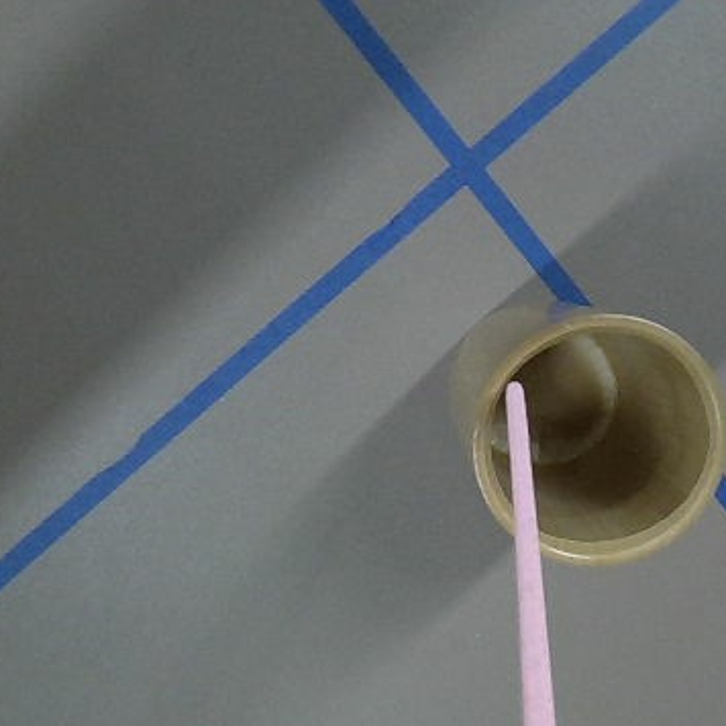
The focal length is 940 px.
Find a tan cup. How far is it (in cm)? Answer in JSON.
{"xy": [627, 410], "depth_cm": 40.8}
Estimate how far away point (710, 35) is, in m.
0.399
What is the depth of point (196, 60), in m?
0.381
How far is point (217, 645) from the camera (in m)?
0.442
